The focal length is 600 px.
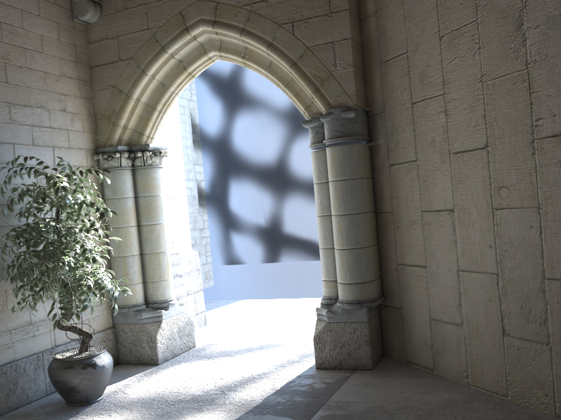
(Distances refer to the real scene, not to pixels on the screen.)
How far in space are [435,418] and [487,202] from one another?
46.0 inches

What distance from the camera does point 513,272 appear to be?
10.3 feet

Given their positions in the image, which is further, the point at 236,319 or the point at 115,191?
the point at 236,319

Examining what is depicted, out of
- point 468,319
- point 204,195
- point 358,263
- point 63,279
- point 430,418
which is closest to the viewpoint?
point 430,418

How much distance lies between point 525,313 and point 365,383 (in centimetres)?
112

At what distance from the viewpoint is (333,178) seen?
4.07m

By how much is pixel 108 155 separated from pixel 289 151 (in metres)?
2.06

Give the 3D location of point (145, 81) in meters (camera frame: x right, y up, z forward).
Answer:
(-1.04, 0.99, 4.64)

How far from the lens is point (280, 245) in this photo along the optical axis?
20.5 ft

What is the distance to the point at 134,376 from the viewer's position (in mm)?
4362

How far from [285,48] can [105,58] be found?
151cm

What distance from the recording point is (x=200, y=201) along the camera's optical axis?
659 centimetres

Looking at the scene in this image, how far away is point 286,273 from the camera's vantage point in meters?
10.8

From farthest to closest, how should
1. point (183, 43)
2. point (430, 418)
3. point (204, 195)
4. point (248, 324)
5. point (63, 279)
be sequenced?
point (204, 195)
point (248, 324)
point (183, 43)
point (63, 279)
point (430, 418)

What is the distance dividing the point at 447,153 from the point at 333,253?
44.2 inches

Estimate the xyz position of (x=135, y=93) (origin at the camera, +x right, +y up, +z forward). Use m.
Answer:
(-1.12, 0.89, 4.65)

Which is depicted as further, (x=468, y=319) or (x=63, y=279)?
(x=63, y=279)

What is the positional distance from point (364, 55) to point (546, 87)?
163 centimetres

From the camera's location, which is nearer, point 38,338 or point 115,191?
point 38,338

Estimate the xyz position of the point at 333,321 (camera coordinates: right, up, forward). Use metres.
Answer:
(0.36, -0.76, 4.08)

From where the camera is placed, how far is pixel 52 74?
14.4ft

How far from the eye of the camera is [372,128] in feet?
13.9

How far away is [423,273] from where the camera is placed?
3.82 metres
